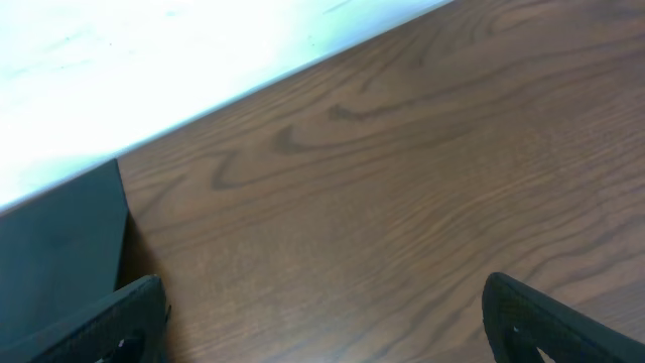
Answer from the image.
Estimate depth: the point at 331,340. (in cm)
33.7
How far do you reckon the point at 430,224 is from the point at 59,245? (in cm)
46.2
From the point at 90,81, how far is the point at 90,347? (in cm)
36.6
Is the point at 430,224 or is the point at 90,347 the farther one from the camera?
point at 430,224
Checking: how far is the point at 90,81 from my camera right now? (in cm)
34.6
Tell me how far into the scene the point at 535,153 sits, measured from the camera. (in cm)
33.9
